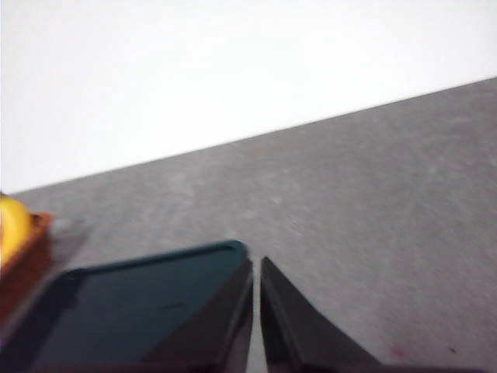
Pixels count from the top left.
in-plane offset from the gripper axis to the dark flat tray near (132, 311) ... 5.2 inches left / 7.5 inches down
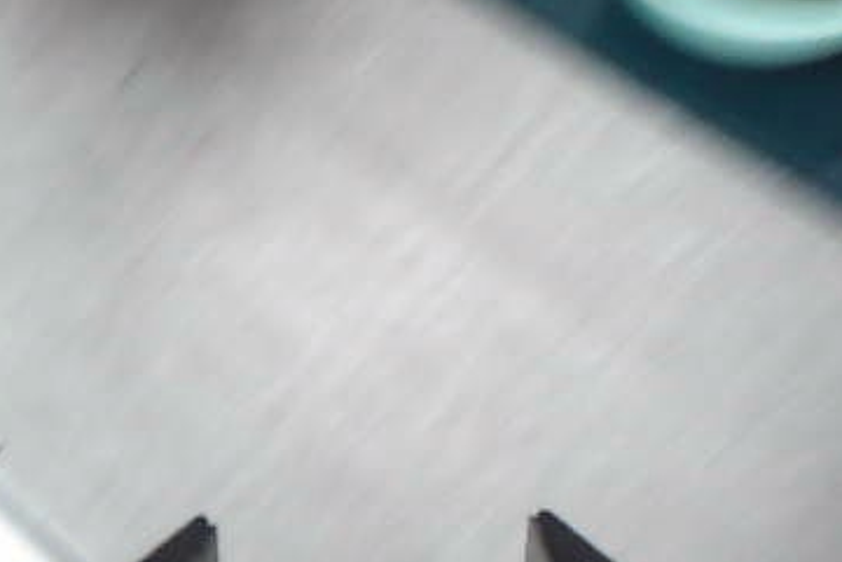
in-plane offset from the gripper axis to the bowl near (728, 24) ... 4.4 inches right / 1.3 inches up
